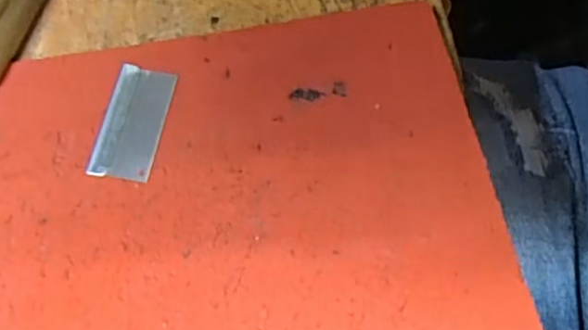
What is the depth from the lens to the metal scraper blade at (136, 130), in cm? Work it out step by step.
Edges: (148, 70), (116, 178)
Physical size across the line of sight ≈ 3.5 cm
Size in the image = √((148 - 116)² + (178 - 70)²) = 113 px
Focal length ≈ 650 px
Distance = focal length × physical size / size in the image = 650 × 3.5 / 113 = 20.1 cm
